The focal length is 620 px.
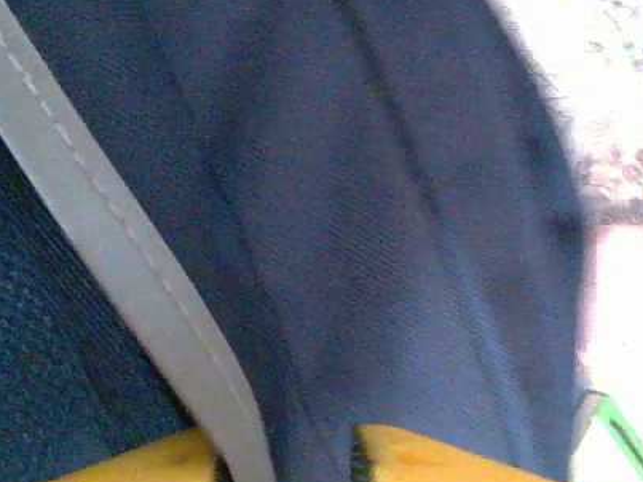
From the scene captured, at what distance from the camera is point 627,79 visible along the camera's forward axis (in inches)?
18.28

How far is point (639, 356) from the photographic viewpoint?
441 millimetres

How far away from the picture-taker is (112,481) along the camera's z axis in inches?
2.83

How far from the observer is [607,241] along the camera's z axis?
435 mm

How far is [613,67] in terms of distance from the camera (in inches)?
17.98
